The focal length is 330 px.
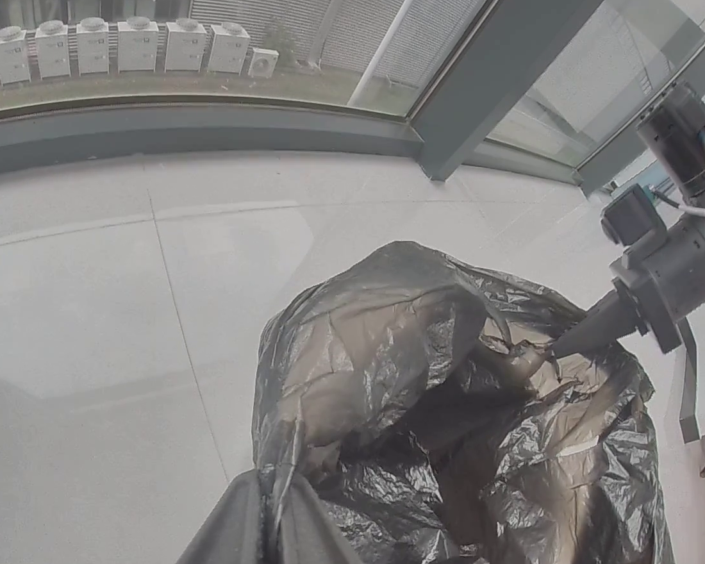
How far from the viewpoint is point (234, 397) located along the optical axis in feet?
1.141

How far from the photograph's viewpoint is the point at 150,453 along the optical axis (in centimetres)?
27.0

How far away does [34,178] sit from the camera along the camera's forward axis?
0.322 metres

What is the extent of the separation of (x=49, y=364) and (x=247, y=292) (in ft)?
0.848

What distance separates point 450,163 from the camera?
781 millimetres

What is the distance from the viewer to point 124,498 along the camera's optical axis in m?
0.234

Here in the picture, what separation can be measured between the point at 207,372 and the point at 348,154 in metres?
0.528

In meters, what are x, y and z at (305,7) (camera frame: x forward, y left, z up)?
(0.441, 0.046, 0.434)

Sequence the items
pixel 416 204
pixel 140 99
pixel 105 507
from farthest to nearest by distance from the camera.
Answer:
1. pixel 416 204
2. pixel 140 99
3. pixel 105 507

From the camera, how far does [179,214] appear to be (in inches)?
16.54

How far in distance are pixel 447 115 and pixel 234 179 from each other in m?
0.514

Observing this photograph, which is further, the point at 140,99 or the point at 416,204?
the point at 416,204

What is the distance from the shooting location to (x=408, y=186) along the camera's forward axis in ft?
2.431

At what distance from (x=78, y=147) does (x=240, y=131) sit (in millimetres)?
256

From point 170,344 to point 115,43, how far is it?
42.9 cm

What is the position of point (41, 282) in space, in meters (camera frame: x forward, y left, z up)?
(0.278, 0.358, 0.006)

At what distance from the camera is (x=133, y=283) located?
34.2cm

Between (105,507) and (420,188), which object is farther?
(420,188)

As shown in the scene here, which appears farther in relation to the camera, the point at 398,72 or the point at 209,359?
the point at 398,72

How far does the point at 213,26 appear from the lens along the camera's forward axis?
0.393 metres

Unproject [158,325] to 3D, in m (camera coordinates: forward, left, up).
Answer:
(0.337, 0.222, -0.050)

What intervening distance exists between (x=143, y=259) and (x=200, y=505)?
0.302 m

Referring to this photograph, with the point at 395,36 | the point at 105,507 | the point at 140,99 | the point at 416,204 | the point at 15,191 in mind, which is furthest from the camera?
the point at 416,204
